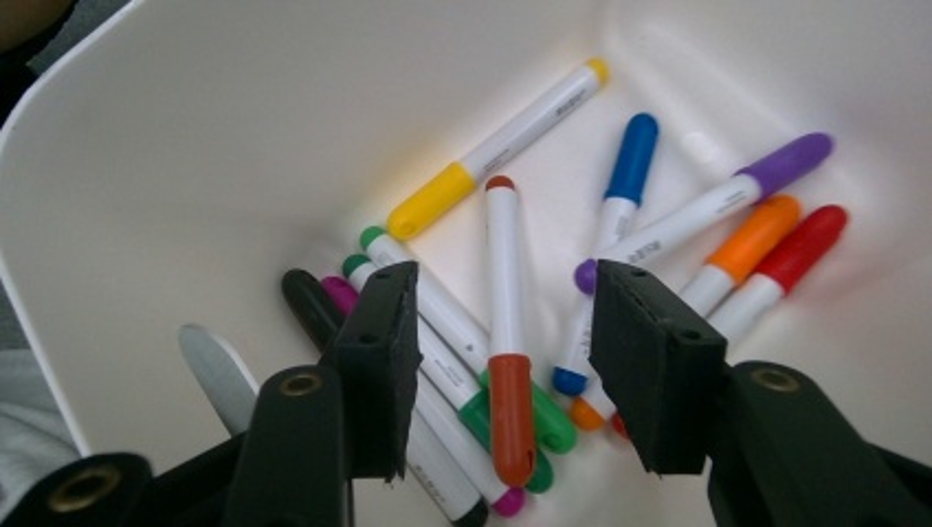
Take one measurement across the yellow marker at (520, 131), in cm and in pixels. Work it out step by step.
Real span ≈ 13.6 cm
Edges: (392, 231), (605, 65)
Span in pixels = √((605 - 392)² + (231 - 65)²) = 270 px
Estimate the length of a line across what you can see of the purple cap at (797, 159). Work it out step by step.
Real span ≈ 3.9 cm
Edges: (756, 182), (832, 141)
Span in pixels = √((832 - 756)² + (182 - 141)²) = 86 px
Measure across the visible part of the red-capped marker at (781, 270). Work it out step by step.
Real span ≈ 1.6 cm
Edges: (767, 256), (795, 284)
Span in pixels = √((795 - 767)² + (284 - 256)²) = 40 px
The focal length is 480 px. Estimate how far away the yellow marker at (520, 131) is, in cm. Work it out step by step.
Depth = focal length × real span / span in pixels = 480 × 13.6 / 270 = 24.2 cm
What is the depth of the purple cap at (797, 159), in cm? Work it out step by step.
Depth = focal length × real span / span in pixels = 480 × 3.9 / 86 = 21.8 cm
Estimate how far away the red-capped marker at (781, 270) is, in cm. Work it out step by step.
Depth = focal length × real span / span in pixels = 480 × 1.6 / 40 = 19.2 cm
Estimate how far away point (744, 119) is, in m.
0.227
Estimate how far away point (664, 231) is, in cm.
20.3
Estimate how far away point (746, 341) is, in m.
0.211
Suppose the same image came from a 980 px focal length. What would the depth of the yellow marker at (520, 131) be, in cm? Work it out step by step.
Depth = focal length × real span / span in pixels = 980 × 13.6 / 270 = 49.4 cm
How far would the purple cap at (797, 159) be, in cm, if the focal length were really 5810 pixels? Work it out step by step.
Depth = focal length × real span / span in pixels = 5810 × 3.9 / 86 = 263.5 cm
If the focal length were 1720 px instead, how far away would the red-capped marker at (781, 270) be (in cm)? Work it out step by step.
Depth = focal length × real span / span in pixels = 1720 × 1.6 / 40 = 68.8 cm
